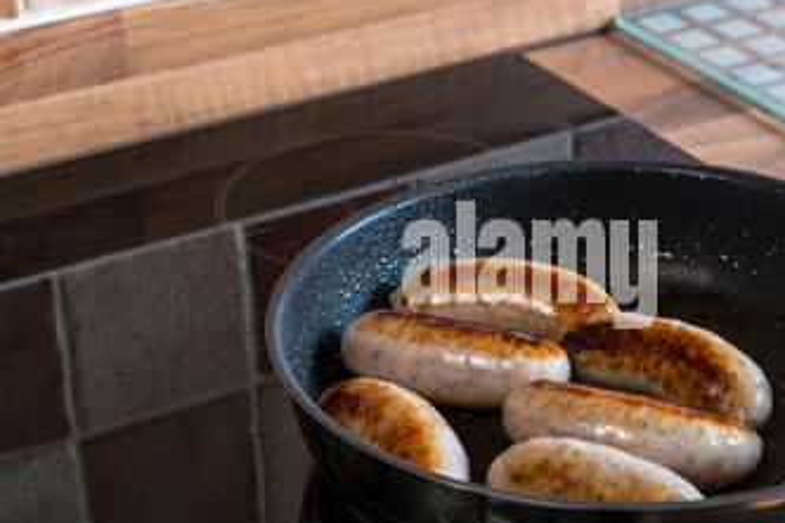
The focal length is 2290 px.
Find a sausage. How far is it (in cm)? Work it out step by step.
Position in the image: (637, 429)
Endpoints: (507, 398), (760, 455)
Span in the image = sqrt((760 - 507)**2 + (455 - 398)**2) = 259 px
True span ~ 9.8 cm
Depth = focal length * true span / span in the image = 2290 * 9.8 / 259 = 86.6 cm
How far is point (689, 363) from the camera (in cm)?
90.8
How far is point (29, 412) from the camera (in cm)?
93.8
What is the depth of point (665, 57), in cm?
124.1
